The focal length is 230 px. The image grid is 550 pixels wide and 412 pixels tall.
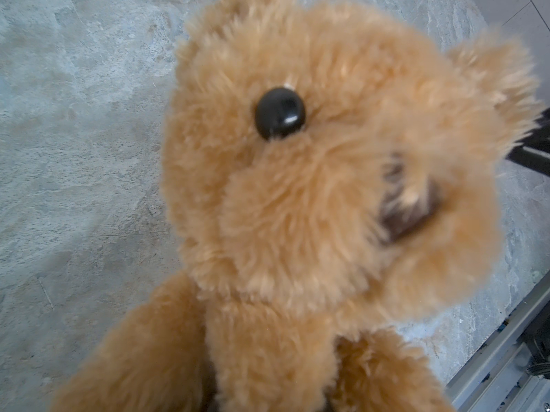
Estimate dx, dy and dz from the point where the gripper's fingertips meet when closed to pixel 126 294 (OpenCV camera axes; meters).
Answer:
(-0.110, 0.007, 0.078)

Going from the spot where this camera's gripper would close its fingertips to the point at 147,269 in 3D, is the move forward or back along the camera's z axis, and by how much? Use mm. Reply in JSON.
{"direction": "forward", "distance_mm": 87}

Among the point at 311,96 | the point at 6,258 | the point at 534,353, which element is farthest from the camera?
the point at 534,353

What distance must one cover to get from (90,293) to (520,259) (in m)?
0.517

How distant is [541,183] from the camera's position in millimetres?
412

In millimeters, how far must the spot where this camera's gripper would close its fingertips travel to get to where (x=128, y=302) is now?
133

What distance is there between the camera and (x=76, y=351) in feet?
0.492

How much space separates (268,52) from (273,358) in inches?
3.01

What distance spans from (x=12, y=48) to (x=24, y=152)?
0.294ft

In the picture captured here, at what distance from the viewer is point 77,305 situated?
158 mm

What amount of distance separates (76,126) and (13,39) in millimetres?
87

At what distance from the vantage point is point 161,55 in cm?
23.7

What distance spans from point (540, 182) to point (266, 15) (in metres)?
0.573

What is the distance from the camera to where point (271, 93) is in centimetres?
6.3

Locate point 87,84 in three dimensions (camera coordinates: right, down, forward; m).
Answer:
(-0.165, -0.099, 0.204)

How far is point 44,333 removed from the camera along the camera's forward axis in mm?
147

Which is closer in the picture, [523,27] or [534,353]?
[534,353]

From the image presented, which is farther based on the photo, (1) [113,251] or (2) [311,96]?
(1) [113,251]

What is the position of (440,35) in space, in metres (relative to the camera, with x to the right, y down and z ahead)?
(0.290, -0.280, 0.430)

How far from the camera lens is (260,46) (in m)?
0.066

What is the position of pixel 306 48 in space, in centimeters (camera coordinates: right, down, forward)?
(0.8, -3.9, 6.5)

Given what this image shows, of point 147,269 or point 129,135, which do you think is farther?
point 129,135

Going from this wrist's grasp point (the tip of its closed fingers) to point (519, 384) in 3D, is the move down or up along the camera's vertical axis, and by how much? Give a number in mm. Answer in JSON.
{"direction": "down", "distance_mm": 141}

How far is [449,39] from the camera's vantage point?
43.6cm

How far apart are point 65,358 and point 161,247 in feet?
0.295

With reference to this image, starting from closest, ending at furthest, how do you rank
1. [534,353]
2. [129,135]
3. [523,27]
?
[129,135] < [534,353] < [523,27]

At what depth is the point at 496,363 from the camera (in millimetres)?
268
